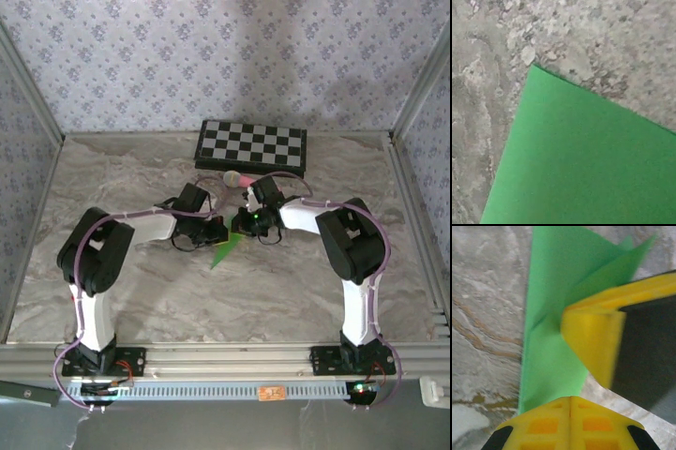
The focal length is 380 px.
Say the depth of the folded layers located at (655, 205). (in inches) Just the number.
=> 2.8
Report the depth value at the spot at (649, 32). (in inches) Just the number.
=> 2.8
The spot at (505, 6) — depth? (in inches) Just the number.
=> 3.5
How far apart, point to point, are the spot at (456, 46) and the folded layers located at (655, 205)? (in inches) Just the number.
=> 2.4
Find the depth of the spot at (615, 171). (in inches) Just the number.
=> 3.0
